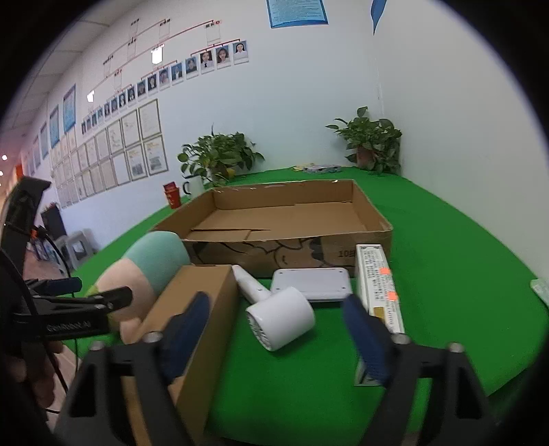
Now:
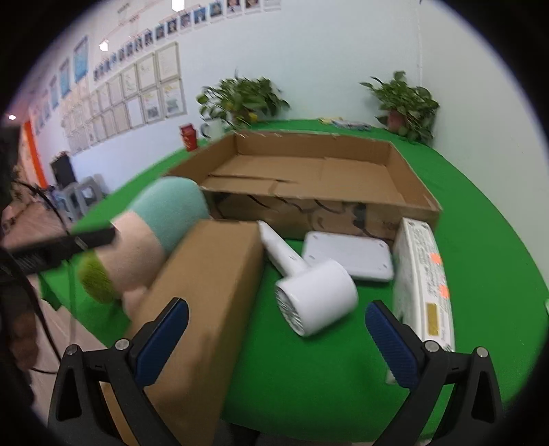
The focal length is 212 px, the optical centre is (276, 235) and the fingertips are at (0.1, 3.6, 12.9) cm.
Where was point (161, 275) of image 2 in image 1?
[151, 309]
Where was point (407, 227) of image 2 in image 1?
[359, 251]
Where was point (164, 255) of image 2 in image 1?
[153, 293]
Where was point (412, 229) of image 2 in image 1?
[364, 251]
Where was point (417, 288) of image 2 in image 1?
[365, 297]
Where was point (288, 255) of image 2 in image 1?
[256, 288]
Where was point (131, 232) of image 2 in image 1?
[125, 273]
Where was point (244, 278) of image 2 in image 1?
[219, 307]
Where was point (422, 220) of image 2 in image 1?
[376, 242]
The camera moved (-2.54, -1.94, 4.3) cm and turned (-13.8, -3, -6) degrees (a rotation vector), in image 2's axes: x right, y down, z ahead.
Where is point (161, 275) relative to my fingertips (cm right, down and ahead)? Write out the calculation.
Same point in image 1: (151, 309)
Lens distortion: too large to triangulate
Depth by eye ≈ 16.9 cm
Right of the camera ≈ -10.4 cm
Down from the camera ≈ 3.6 cm
From the fingertips = (right, down, depth) − fingertips = (-10.4, 3.6, 16.9) − (0.1, 3.6, 12.9) = (-10.5, 0.0, 4.0) cm
Between the fingers? no
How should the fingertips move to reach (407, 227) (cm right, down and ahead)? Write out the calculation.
Same point in image 1: (359, 251)
Lens distortion: too large to triangulate
Depth by eye ≈ 20.0 cm
Right of the camera ≈ 14.5 cm
Down from the camera ≈ -0.9 cm
From the fingertips = (right, down, depth) − fingertips = (14.5, -0.9, 20.0) − (0.1, 3.6, 12.9) = (14.4, -4.5, 7.1) cm
Between the fingers? no
